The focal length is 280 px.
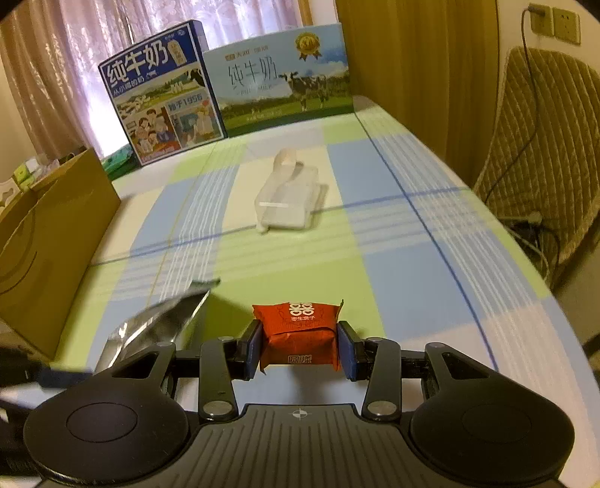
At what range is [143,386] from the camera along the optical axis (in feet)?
0.20

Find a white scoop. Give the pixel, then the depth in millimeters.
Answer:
(283,165), 406 millimeters

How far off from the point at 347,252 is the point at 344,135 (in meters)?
0.28

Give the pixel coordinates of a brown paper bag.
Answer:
(45,240)

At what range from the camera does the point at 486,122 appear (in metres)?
0.68

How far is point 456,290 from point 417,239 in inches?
2.72

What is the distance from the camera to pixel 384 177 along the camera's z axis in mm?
343

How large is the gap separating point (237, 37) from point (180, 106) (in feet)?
3.22

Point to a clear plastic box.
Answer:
(287, 203)

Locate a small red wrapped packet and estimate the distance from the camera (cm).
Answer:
(300, 334), 13.0 cm

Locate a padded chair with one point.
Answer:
(540, 158)

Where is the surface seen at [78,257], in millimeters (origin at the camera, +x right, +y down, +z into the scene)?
(-324, -3, 319)

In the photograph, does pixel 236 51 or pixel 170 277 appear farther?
pixel 236 51

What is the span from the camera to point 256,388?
0.19 m

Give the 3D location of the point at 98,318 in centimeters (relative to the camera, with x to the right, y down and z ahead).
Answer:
(-23.6, 7.0, 26.3)

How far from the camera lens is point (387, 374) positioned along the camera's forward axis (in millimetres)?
72

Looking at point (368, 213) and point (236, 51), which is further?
point (236, 51)

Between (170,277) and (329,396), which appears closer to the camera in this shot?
(329,396)

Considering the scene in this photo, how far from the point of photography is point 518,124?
0.51m

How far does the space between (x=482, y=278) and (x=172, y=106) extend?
0.60 m

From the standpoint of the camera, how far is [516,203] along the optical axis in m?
0.60

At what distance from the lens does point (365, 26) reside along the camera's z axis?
1.600 ft
